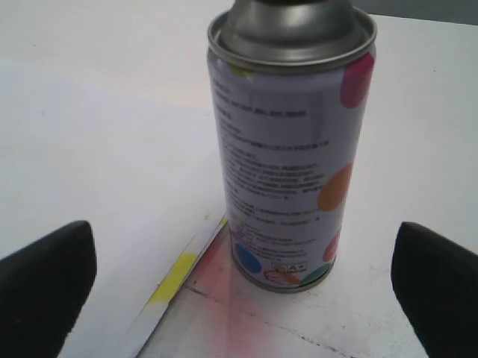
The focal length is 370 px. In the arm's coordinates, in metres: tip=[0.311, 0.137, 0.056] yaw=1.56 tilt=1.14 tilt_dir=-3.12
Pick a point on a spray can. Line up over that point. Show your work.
Spray can: pixel (287, 142)
Where the gripper would land: (249, 350)
Gap right in the image ~ 0.017 m
Gap up in the image ~ 0.032 m
Image right, in the arm's axes = (cos(yaw), sin(yaw)) = (cos(1.56), sin(1.56)) = (0.011, 1.000)
Image up, in the arm's axes = (-sin(yaw), cos(yaw)) = (-1.000, 0.011)
Move = gap right * image right + gap up * image up = 0.017 * (0.011, 1.000) + 0.032 * (-1.000, 0.011) = (-0.032, 0.017) m
Target = tip + move = (0.311, 0.137) + (-0.032, 0.017) = (0.279, 0.154) m
Length of the move = sqrt((-0.032)**2 + 0.017**2) = 0.036 m
Lined up to begin with (within 0.02 m)? 0.036 >= 0.02, so no
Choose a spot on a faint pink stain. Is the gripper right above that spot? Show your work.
Faint pink stain: pixel (246, 314)
Where the gripper would land: (249, 350)
Gap right in the image ~ -0.001 m
Gap up in the image ~ 0.017 m
Image right, in the arm's axes = (cos(yaw), sin(yaw)) = (cos(1.56), sin(1.56)) = (0.011, 1.000)
Image up, in the arm's axes = (-sin(yaw), cos(yaw)) = (-1.000, 0.011)
Move = gap right * image right + gap up * image up = -0.001 * (0.011, 1.000) + 0.017 * (-1.000, 0.011) = (-0.017, -0.001) m
Target = tip + move = (0.311, 0.137) + (-0.017, -0.001) = (0.294, 0.136) m
Length of the move = sqrt((-0.017)**2 + (-0.001)**2) = 0.017 m
Lined up (within 0.02 m)? 0.017 < 0.02, so yes
